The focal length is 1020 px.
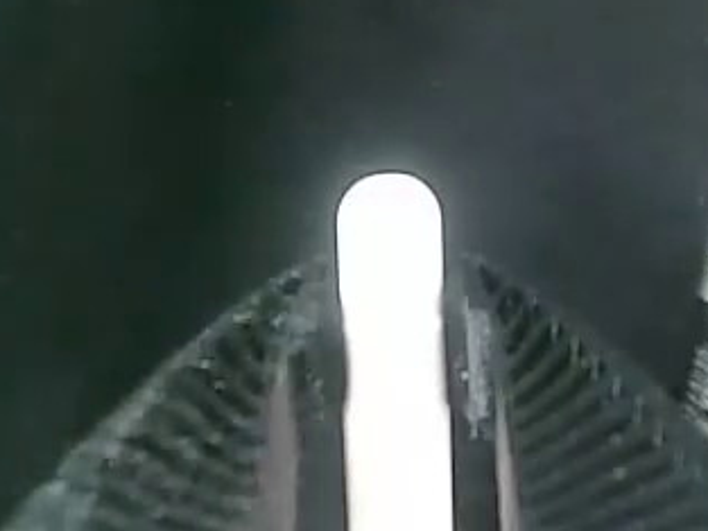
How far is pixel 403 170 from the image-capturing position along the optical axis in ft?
0.549

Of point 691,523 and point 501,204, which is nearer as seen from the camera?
point 691,523

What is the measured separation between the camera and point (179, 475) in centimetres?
10.0

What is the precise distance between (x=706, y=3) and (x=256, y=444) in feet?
0.347

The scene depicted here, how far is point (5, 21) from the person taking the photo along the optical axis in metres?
0.169

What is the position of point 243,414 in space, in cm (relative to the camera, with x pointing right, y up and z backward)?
(-1.1, -1.5, -10.8)

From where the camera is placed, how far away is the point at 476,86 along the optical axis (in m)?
0.164

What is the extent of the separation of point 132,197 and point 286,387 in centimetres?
6.9

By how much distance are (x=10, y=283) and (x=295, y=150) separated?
5.0cm

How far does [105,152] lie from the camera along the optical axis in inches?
6.73

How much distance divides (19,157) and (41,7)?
24 mm

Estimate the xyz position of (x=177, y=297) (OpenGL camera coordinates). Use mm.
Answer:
(-28, -5, -173)

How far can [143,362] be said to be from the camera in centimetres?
17.5

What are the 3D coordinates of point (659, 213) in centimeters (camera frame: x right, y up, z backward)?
(5.0, 0.8, -16.4)

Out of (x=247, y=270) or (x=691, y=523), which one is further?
(x=247, y=270)

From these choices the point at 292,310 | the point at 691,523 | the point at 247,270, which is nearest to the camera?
the point at 691,523

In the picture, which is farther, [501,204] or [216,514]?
[501,204]

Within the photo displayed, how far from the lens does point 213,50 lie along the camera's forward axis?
167 millimetres

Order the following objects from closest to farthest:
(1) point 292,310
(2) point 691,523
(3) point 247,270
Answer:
1. (2) point 691,523
2. (1) point 292,310
3. (3) point 247,270

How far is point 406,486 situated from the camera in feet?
0.438

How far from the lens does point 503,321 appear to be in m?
0.124

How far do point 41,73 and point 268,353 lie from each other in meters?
0.078

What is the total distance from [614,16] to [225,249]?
0.074m
